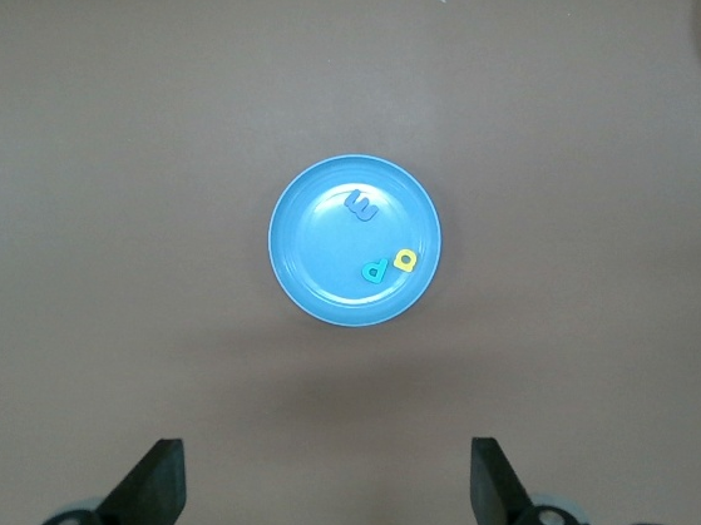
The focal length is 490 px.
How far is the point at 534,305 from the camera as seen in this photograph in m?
0.591

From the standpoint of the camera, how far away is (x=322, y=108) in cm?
56.5

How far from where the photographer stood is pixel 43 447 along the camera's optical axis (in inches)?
24.13

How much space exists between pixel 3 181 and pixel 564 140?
0.664m

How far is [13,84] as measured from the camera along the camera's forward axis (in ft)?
1.846

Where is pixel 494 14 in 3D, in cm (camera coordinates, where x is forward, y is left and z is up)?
(55.1, -16.5, 28.5)

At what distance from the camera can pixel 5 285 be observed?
0.589 meters

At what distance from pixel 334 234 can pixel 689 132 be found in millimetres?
441

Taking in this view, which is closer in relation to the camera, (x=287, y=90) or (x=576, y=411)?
(x=287, y=90)

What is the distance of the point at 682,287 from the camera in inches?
23.17

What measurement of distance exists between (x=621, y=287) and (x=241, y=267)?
0.465 m

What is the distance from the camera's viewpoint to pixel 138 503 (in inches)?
4.69

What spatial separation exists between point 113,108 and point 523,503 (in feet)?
1.968

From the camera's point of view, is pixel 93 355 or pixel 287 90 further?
pixel 93 355

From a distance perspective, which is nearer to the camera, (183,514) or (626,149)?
(626,149)

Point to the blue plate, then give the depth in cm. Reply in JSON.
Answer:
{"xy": [319, 241], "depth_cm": 57.6}

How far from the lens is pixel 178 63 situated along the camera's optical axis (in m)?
0.560

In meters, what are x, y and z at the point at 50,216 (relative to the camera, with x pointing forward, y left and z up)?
(0.580, 0.356, 0.055)
